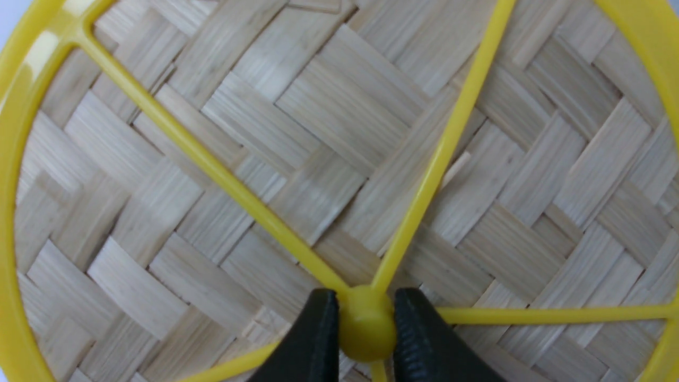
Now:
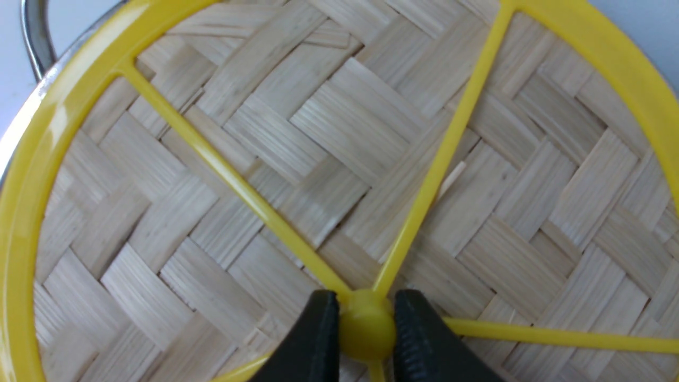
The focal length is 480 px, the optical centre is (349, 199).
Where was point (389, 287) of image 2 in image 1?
moved
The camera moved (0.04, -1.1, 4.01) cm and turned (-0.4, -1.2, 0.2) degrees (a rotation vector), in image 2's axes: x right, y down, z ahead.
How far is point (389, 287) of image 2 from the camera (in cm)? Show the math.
Same point in image 1: it moved, so can't triangulate
Depth ≈ 12.2 cm
